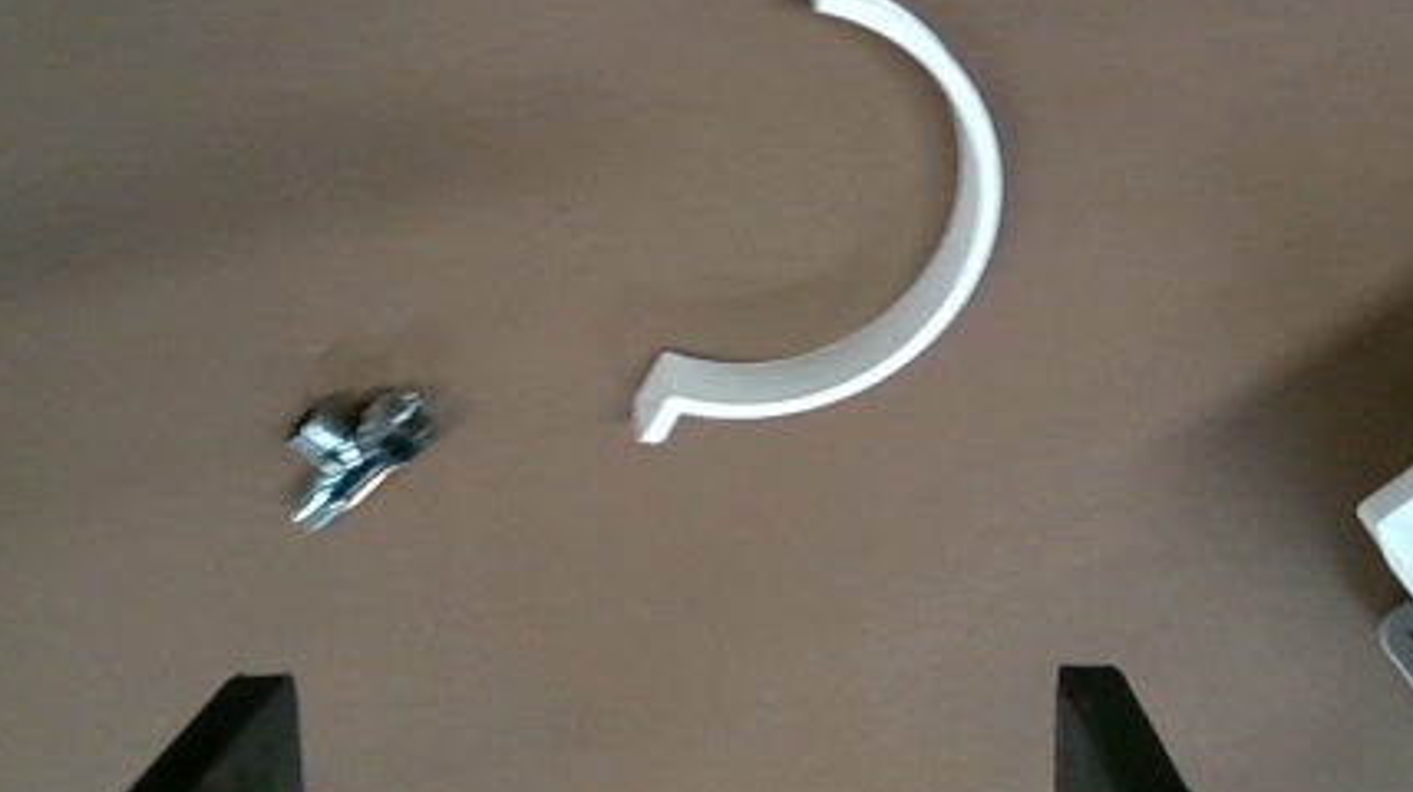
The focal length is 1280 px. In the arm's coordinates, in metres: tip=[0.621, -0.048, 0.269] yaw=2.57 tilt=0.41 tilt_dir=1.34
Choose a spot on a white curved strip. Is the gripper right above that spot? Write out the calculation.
White curved strip: at (978, 202)
Going straight down, the gripper lands at: (605, 23)
Gap right in the picture: about 0.120 m
Gap up in the picture: about -0.065 m
Picture right, in the arm's axes = (cos(yaw), sin(yaw)) = (cos(2.57), sin(2.57)) = (-0.841, 0.541)
Picture up, in the arm's axes = (-sin(yaw), cos(yaw)) = (-0.541, -0.841)
Move = gap right * picture right + gap up * picture up = 0.120 * (-0.841, 0.541) + (-0.065) * (-0.541, -0.841) = (-0.066, 0.120) m
Goal = tip + move = (0.621, -0.048) + (-0.066, 0.120) = (0.555, 0.072) m
Distance to move = sqrt((-0.066)^2 + 0.120^2) = 0.137 m
Lined up (within 0.02 m)? 0.137 >= 0.02, so no
